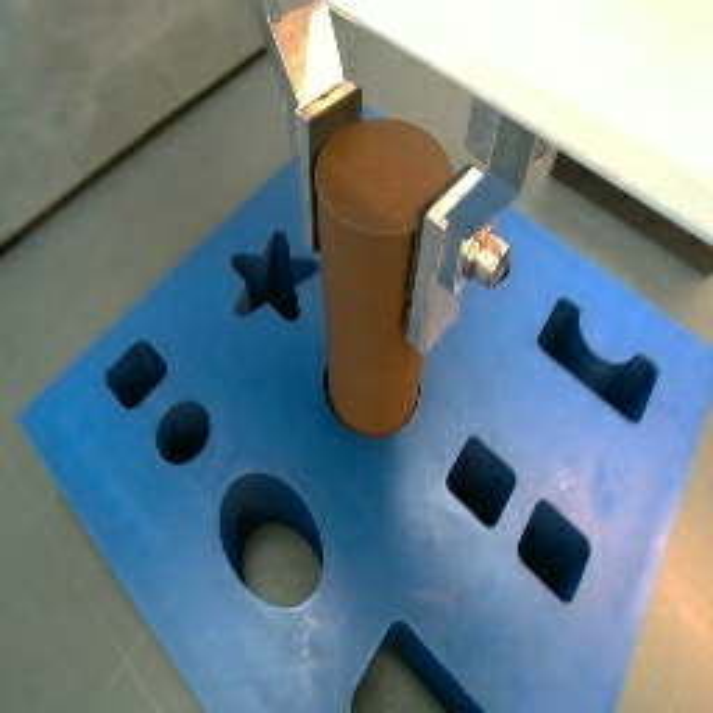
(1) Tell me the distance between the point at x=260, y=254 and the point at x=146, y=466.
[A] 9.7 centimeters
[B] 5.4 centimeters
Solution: [A] 9.7 centimeters
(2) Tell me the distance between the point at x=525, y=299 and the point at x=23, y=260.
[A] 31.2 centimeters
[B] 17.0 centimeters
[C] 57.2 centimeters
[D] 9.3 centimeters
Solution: [A] 31.2 centimeters
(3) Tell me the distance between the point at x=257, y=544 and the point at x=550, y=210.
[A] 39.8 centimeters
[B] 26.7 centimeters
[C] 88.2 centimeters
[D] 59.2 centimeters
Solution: [B] 26.7 centimeters
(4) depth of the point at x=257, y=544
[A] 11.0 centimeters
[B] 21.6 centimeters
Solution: [B] 21.6 centimeters
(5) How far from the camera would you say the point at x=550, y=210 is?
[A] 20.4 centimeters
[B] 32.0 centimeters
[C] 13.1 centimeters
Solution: [B] 32.0 centimeters
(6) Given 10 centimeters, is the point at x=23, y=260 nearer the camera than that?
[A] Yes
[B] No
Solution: [B] No
